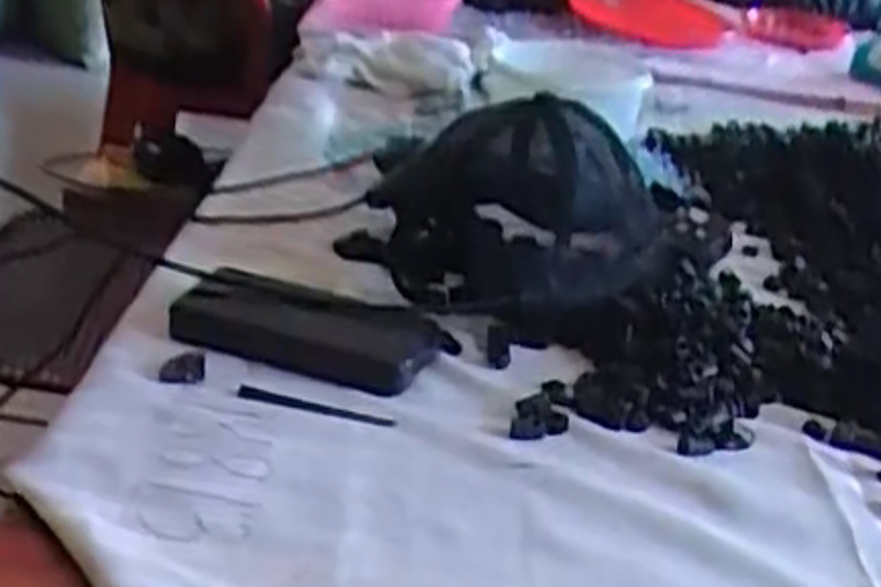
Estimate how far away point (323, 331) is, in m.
0.732
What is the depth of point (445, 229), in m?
0.793
